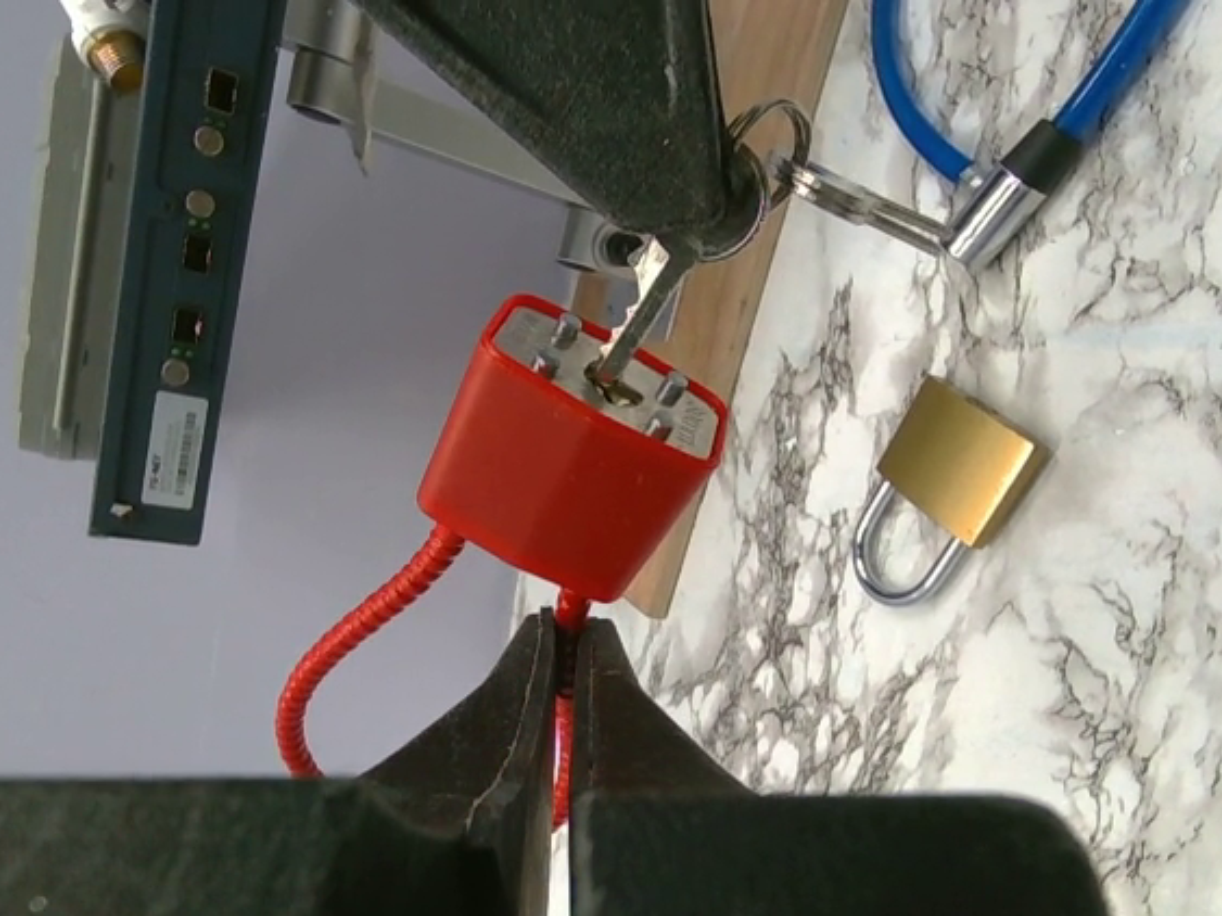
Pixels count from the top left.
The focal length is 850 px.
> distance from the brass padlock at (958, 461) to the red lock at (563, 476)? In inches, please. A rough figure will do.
12 inches.
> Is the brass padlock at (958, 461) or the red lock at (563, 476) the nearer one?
The red lock.
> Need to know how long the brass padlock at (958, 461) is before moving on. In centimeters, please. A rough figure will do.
10 centimeters.
